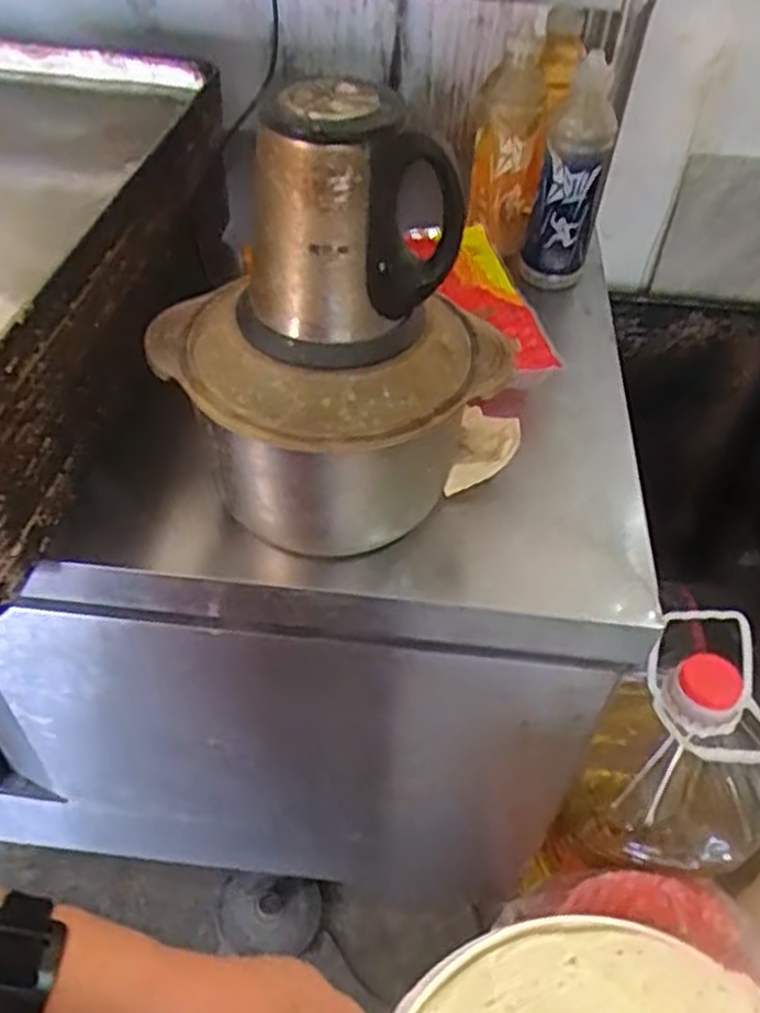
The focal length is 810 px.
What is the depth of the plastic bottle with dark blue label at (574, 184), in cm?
86.9
